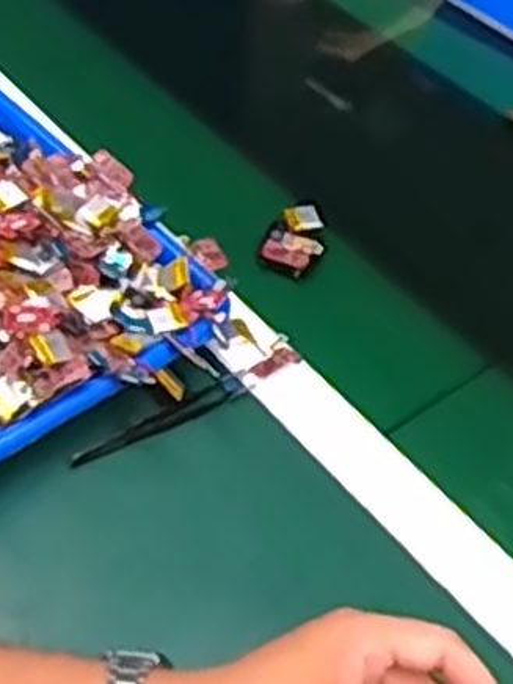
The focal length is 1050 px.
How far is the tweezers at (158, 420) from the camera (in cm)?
59.4
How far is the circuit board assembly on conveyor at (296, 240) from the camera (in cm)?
70.1
